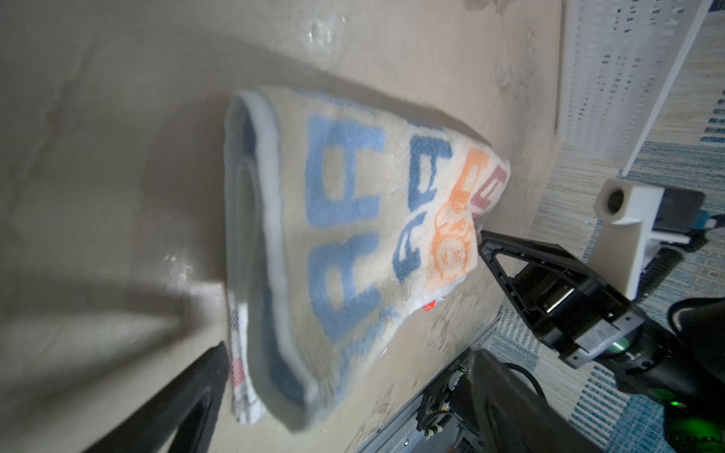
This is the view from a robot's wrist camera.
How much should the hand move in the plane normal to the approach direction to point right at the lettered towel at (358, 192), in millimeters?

The gripper should go 5 mm right and 50 mm up.

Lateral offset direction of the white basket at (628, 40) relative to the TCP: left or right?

Going by the photo, right.

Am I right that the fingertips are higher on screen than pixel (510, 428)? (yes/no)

Yes.

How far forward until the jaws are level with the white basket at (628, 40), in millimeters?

245 mm forward.

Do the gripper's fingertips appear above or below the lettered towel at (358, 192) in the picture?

In the picture, the gripper's fingertips are below the lettered towel at (358, 192).

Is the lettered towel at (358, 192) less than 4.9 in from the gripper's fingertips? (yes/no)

Yes.

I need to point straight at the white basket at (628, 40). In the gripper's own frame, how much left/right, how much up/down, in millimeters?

In the gripper frame, pointing the fingers straight at the white basket at (628, 40) calls for a shift of 290 mm right and 125 mm up.

